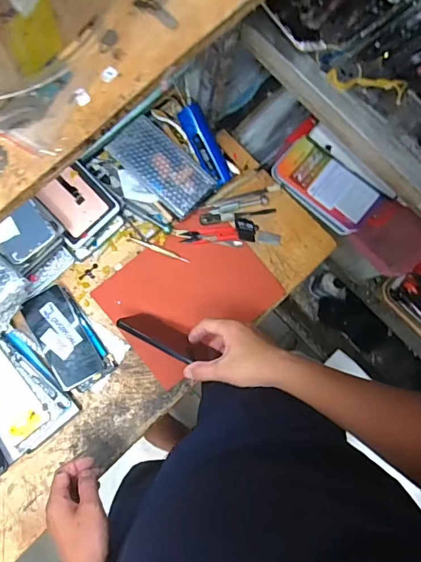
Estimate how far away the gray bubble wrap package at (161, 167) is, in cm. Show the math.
Edges: (122, 130), (200, 203)
True size across the line of sight ≈ 17.9 cm
Apparent size = √((200 - 122)² + (203 - 130)²) = 107 px
Focal length ≈ 430 px
Depth = focal length × true size / apparent size = 430 × 17.9 / 107 = 71.9 cm
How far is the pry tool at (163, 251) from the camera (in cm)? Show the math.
Edges: (129, 237), (189, 262)
True size across the line of sight ≈ 11.0 cm
Apparent size = √((189 - 129)² + (262 - 237)²) = 65 px
Depth = focal length × true size / apparent size = 430 × 11.0 / 65 = 72.8 cm
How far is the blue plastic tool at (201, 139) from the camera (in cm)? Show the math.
Edges: (184, 106), (224, 184)
True size across the line of sight ≈ 14.3 cm
Apparent size = √((224 - 184)² + (184 - 106)²) = 88 px
Depth = focal length × true size / apparent size = 430 × 14.3 / 88 = 69.9 cm
